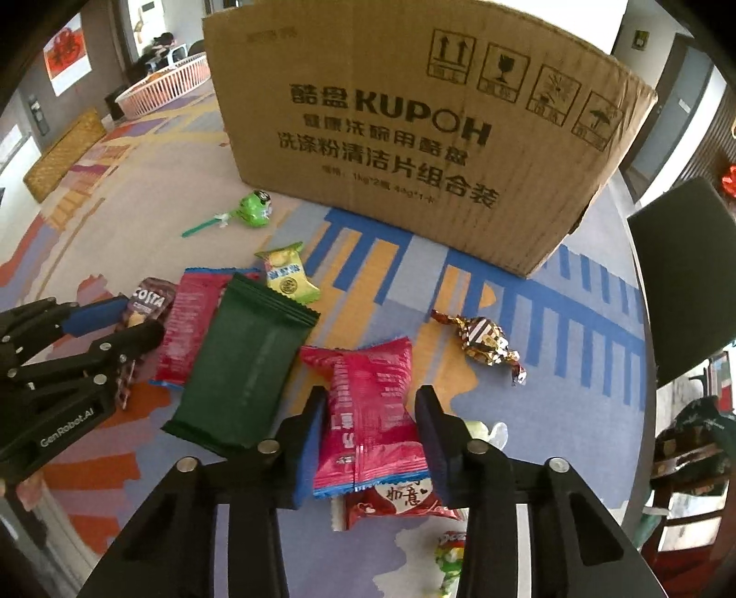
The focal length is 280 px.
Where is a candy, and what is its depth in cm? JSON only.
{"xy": [484, 341], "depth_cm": 13.6}
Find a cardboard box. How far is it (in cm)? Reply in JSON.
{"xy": [474, 127], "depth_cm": 9.8}
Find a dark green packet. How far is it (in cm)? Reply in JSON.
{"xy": [259, 329], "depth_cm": 13.4}
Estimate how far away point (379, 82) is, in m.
0.094
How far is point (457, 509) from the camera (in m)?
0.102
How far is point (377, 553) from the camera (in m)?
0.103
